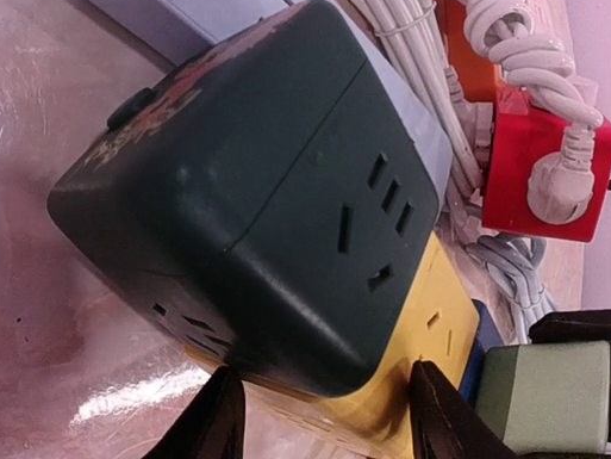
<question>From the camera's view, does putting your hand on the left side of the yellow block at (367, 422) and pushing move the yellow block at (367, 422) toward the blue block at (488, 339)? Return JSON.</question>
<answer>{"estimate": "yes"}</answer>
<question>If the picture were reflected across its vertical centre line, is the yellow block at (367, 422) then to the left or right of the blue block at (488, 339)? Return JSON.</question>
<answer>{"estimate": "right"}</answer>
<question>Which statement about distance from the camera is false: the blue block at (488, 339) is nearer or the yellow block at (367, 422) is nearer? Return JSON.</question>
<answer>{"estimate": "the blue block is nearer"}</answer>
